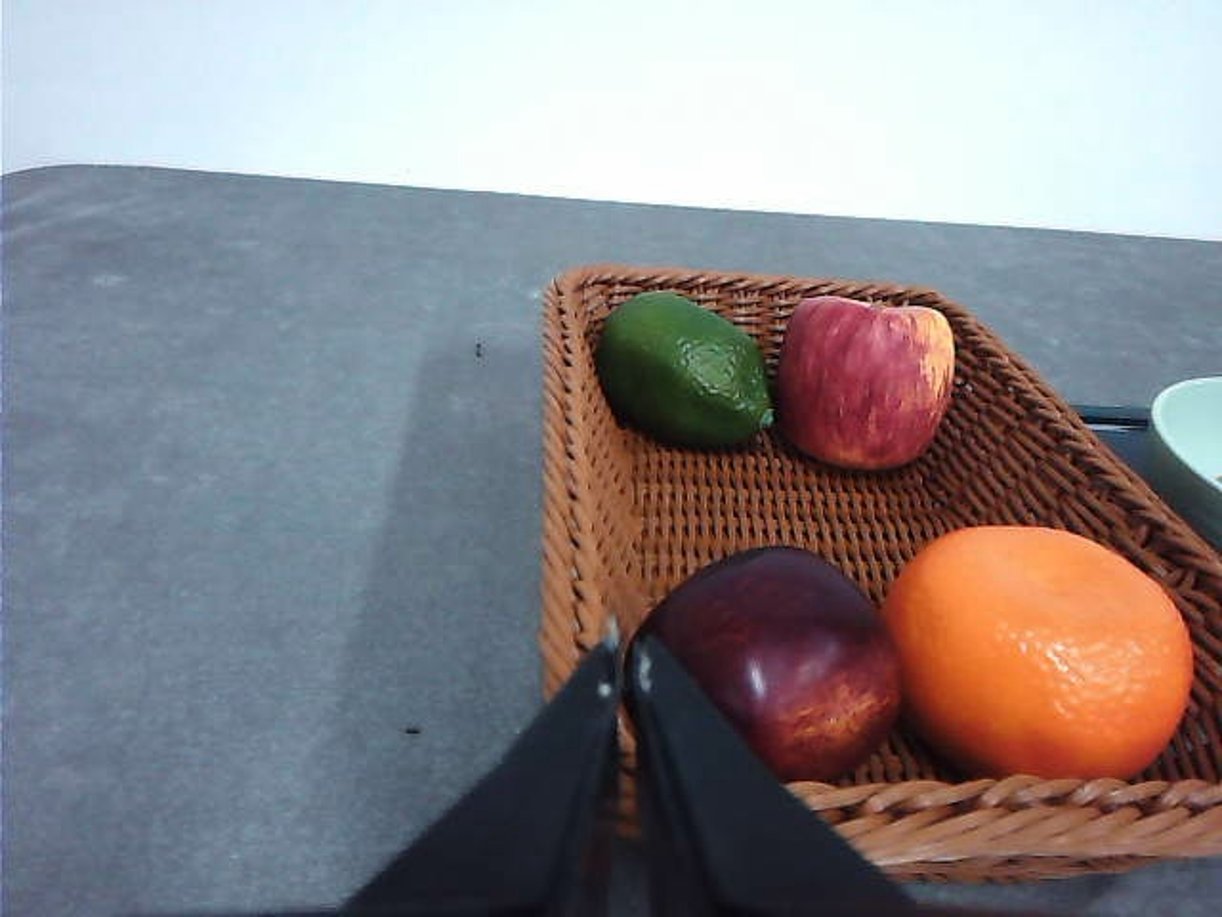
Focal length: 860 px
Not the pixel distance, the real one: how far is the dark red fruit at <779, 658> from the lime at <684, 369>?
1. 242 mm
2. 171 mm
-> 2. 171 mm
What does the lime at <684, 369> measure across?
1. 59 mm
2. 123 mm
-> 1. 59 mm
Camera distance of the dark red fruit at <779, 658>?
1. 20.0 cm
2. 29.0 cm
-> 1. 20.0 cm
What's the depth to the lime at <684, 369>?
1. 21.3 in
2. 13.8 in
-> 2. 13.8 in
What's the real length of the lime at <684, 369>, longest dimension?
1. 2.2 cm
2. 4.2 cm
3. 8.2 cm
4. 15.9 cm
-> 3. 8.2 cm
